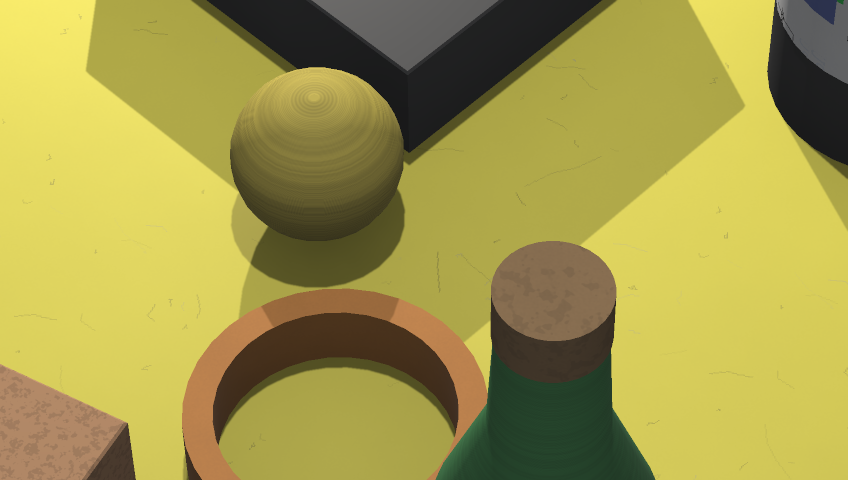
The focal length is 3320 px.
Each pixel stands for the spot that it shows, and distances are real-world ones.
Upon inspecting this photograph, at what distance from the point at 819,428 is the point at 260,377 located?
0.18 m

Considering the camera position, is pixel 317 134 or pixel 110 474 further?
pixel 317 134

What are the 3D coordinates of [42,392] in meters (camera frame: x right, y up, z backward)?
(-0.112, -0.045, -0.978)

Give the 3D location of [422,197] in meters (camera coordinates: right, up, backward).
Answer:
(-0.001, 0.014, -1.105)

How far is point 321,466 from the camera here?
103.9 cm

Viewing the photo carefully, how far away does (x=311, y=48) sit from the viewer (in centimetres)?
112.2

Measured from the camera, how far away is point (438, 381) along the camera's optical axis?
3.431 feet

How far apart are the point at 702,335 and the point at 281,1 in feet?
0.60

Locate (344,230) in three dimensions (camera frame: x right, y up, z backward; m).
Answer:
(-0.026, 0.003, -1.070)

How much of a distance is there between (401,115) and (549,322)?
32.6 centimetres

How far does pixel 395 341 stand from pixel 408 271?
42mm

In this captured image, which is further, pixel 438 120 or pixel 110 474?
pixel 438 120

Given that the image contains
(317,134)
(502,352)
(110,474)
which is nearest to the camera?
(502,352)

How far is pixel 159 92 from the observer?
1.13m

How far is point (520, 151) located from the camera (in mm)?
1117

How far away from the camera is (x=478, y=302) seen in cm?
107.8

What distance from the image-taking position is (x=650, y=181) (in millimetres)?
1108

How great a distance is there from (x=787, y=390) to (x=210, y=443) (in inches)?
7.32

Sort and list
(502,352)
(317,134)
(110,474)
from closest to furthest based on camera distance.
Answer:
(502,352) < (110,474) < (317,134)

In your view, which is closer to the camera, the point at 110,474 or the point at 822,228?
the point at 110,474

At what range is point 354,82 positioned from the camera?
1069mm

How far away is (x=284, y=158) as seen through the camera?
1.05 metres

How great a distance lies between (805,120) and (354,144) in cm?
16.0
